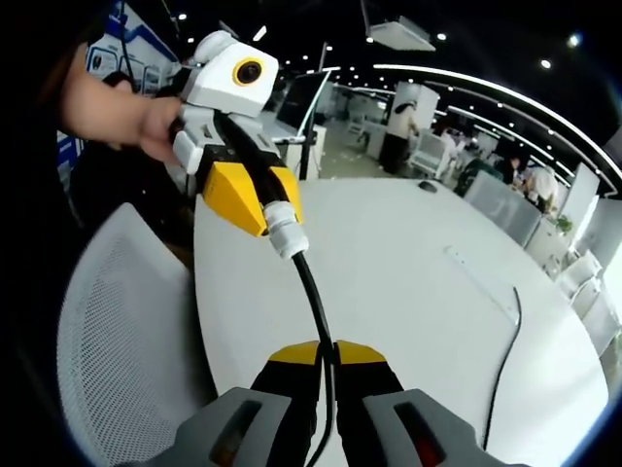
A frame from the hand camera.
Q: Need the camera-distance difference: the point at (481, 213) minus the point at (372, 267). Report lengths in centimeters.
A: My estimate is 42.9 centimetres.
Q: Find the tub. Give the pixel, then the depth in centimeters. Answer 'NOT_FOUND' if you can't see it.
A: NOT_FOUND
